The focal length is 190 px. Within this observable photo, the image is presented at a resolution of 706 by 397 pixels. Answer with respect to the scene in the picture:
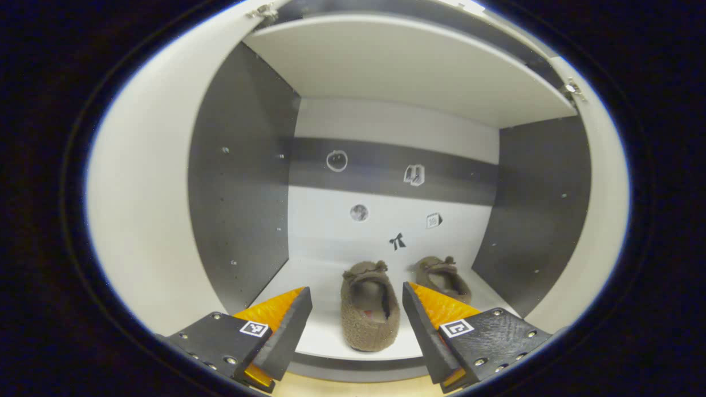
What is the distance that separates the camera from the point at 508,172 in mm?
341

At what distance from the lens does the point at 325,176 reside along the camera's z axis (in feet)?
1.288

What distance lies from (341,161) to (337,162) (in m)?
0.010

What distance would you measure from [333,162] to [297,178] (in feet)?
0.297

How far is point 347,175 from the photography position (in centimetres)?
39.0

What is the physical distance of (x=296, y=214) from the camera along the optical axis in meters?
0.412

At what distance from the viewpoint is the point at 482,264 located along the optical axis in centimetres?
38.4

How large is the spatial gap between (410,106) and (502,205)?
366 millimetres

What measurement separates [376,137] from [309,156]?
0.152m

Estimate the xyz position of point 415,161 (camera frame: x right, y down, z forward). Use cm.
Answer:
(13.7, -9.2, 37.7)

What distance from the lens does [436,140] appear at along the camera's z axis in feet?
1.194

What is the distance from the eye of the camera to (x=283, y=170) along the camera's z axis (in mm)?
361

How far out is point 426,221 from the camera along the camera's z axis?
1.326 feet

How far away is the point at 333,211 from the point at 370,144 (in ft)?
0.612

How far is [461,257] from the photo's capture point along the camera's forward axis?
423mm

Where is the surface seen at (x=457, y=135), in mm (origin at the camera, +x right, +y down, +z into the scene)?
(247, -170, 358)

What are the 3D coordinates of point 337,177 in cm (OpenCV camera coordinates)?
(-3.4, -5.1, 39.2)

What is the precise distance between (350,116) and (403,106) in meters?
0.123
